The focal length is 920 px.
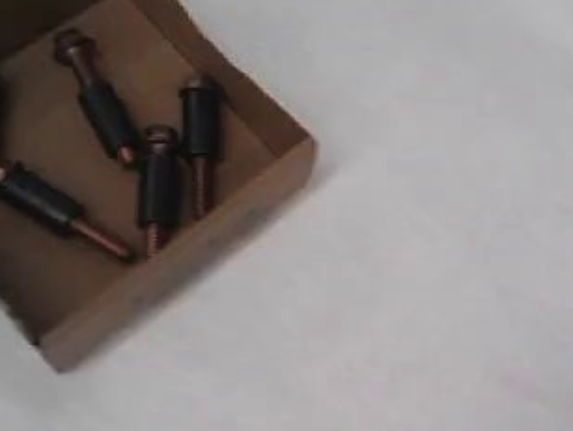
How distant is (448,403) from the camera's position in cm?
41.4

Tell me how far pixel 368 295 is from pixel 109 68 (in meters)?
0.159

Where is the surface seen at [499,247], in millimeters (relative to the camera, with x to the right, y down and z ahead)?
(103, 15, 441)

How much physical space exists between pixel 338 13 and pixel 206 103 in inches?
3.55

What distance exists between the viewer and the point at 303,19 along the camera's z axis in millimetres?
467

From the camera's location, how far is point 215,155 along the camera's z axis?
0.424 meters

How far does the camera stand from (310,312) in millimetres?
421

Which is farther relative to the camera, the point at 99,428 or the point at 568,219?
the point at 568,219

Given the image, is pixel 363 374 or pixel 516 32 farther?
pixel 516 32

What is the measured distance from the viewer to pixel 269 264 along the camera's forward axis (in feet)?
1.398

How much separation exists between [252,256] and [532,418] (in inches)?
5.93

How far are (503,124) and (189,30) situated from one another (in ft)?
0.525

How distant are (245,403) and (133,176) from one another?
4.51 inches

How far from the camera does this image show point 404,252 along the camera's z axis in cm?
43.5

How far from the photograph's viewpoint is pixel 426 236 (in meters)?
0.439

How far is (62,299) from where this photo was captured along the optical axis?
1.340 feet

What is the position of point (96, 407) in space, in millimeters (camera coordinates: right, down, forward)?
(-80, 82, 399)

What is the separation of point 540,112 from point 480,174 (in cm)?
4.9

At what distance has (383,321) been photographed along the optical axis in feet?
1.389

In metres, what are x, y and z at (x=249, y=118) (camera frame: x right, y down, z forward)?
(-0.017, -0.045, 0.437)
